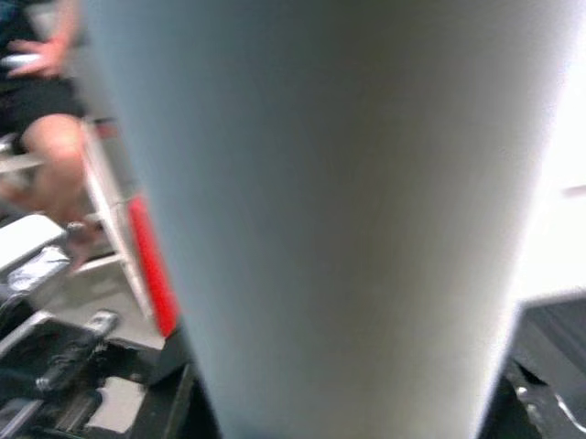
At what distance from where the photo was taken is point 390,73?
0.04 metres

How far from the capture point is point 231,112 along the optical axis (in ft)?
0.13

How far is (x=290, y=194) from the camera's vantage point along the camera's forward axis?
4.2 cm

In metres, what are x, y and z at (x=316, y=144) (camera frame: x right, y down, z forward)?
(0.003, -0.008, 0.039)

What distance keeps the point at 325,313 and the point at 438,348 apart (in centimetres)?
1.8

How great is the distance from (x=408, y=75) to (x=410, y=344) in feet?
0.11

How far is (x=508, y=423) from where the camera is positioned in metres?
0.06

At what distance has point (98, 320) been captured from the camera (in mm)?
169

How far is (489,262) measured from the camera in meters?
0.05

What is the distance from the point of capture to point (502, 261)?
0.05m

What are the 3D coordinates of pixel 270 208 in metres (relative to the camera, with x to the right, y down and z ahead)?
(-0.003, -0.001, 0.044)

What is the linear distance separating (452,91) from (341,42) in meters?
0.01

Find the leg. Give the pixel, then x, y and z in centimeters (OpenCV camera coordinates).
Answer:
[311,209], at (0.2, -0.1, 4.3)

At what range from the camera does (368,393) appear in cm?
5.5
